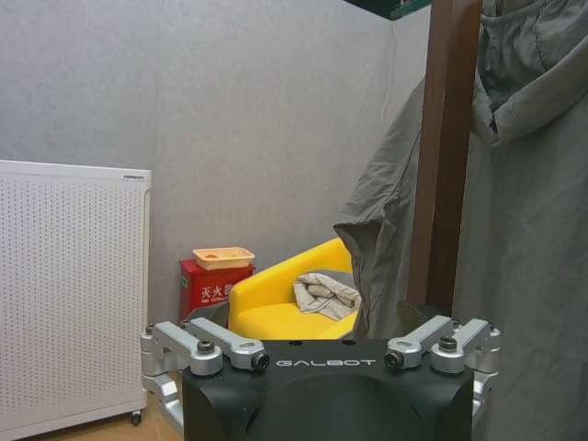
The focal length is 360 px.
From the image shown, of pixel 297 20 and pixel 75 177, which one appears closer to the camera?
pixel 75 177

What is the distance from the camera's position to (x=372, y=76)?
2.38 meters

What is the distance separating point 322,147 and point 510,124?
1.95 metres

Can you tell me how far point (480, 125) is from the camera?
37.8cm

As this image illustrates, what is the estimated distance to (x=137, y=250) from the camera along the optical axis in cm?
139.3

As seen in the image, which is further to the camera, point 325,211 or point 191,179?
point 325,211

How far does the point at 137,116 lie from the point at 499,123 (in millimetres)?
1677

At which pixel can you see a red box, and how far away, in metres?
(213, 286), 1.773 metres

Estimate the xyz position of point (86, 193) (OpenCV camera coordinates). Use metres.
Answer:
(-0.742, -0.114, 1.274)

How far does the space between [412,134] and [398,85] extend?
2.06 metres

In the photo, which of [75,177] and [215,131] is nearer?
[75,177]

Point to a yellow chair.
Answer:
[286,308]

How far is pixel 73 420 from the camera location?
1356 mm

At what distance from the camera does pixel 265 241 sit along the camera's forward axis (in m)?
2.13

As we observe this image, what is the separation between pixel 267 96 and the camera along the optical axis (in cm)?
201.7

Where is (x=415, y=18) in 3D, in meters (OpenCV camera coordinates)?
(0.742, -1.281, 2.221)

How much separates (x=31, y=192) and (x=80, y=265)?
29.5 centimetres

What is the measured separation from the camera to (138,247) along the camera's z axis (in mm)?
1394

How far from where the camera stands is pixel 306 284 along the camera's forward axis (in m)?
1.85
